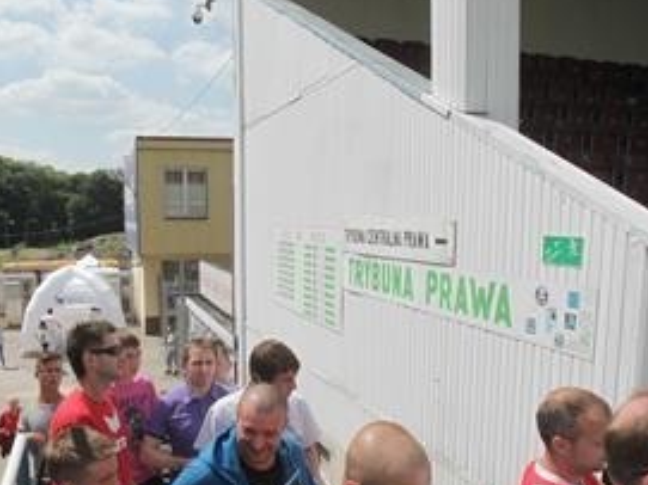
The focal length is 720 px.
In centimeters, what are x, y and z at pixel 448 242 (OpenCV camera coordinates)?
(105, 2, 630)

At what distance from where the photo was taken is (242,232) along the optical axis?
1276 cm

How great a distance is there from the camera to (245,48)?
12174mm

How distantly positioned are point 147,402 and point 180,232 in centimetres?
2057

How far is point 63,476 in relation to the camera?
226 centimetres

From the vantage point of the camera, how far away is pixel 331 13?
43.5 feet

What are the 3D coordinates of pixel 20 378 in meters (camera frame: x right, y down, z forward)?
(-9.06, 4.06, 20.66)

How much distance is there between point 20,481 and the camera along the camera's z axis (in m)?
3.89

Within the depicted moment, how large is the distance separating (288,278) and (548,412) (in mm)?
8076

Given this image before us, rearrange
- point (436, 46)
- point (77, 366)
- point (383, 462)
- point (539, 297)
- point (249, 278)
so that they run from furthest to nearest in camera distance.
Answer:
point (249, 278) > point (436, 46) > point (539, 297) > point (77, 366) > point (383, 462)

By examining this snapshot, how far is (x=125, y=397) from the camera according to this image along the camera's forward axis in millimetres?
4552

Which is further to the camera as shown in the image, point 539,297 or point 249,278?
point 249,278

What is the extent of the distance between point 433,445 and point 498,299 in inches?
68.9

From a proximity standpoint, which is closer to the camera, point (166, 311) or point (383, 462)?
point (383, 462)

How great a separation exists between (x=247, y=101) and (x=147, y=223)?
13.1 m

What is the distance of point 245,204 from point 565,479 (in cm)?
1027

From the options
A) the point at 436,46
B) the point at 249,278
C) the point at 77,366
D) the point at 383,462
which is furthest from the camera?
the point at 249,278

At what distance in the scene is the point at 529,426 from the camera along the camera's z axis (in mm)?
5262

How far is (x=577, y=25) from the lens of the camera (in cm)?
1481

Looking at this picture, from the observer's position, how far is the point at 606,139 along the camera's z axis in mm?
10201

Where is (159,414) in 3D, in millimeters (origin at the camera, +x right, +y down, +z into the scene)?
(-1060, 1104, 4473)

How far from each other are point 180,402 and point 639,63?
1365 cm

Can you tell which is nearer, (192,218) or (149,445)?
(149,445)
